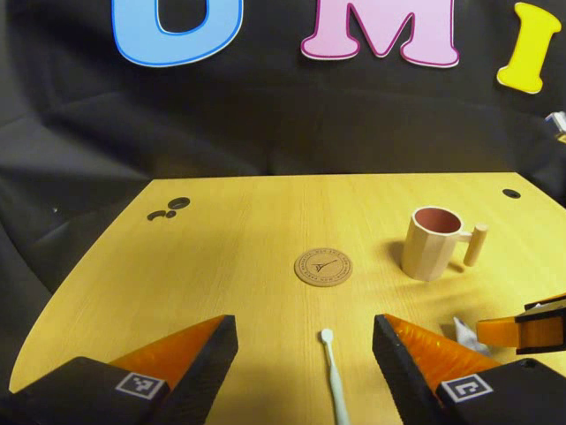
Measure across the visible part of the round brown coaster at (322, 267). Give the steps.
Actual span: about 9.0 cm
Edges: (294, 267), (352, 267)
Apparent span = 352 - 294 = 58 px
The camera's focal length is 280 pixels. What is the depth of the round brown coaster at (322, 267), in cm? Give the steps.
Depth = focal length * actual span / apparent span = 280 * 9.0 / 58 = 43.4 cm
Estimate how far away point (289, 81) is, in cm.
54.5
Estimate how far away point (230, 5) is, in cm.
41.1
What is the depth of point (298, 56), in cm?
50.4
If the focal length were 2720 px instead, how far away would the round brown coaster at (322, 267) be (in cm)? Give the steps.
Depth = focal length * actual span / apparent span = 2720 * 9.0 / 58 = 422.1 cm
